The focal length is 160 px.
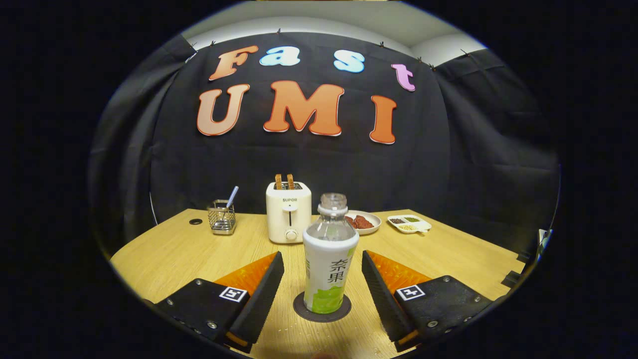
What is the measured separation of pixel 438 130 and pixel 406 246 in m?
0.951

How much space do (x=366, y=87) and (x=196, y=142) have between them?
2.915ft

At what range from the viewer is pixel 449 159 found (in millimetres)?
885

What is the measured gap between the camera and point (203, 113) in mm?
539

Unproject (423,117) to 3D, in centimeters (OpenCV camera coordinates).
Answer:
(63.8, -49.7, 80.0)

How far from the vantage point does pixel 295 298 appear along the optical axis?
19.3 cm

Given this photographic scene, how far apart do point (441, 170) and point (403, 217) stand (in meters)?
0.631

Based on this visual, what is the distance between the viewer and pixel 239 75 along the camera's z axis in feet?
1.770

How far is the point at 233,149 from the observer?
23.69 inches

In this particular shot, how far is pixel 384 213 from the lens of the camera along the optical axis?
67.7 centimetres

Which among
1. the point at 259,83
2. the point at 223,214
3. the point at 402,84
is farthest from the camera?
the point at 402,84

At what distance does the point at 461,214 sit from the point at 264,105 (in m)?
1.389

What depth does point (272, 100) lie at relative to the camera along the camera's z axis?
592mm

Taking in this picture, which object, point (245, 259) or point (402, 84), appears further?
point (402, 84)

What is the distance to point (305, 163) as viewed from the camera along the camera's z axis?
2.183 feet

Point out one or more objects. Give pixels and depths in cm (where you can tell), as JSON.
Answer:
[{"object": "wire caddy", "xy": [222, 218]}, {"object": "bottle", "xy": [329, 259]}, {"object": "cream toaster", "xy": [288, 218], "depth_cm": 39.4}, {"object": "divided dish", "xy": [409, 224], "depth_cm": 49.3}]

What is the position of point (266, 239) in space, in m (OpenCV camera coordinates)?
(-0.154, 0.169, 0.409)
